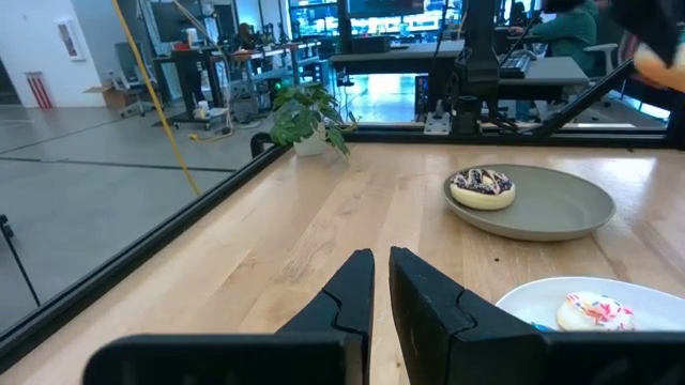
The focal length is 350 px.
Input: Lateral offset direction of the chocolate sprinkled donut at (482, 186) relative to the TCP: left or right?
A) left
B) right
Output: B
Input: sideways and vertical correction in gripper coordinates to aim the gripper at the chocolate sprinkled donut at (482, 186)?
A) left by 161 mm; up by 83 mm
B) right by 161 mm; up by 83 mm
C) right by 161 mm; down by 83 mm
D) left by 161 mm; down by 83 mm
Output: C
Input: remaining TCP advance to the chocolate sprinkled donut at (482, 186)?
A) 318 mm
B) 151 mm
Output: A
